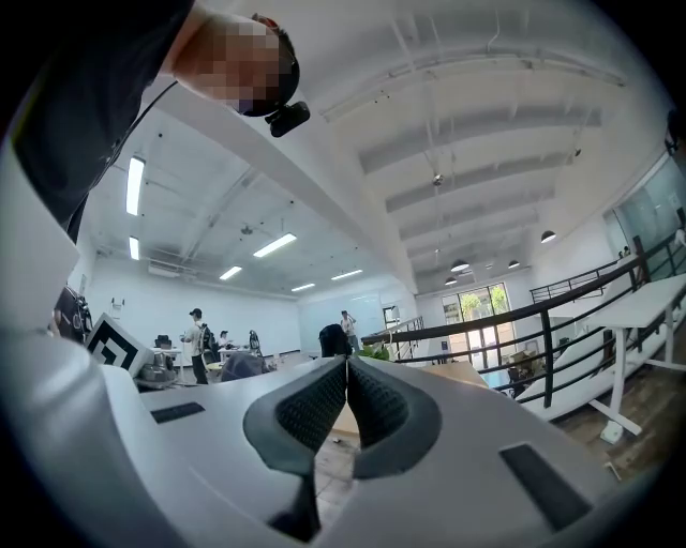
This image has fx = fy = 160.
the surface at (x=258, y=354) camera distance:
312.2cm
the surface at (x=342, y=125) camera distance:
173.2cm
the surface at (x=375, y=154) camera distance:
225.0cm
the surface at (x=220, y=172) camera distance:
178.5cm
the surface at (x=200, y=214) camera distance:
238.1cm
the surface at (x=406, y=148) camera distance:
209.0cm
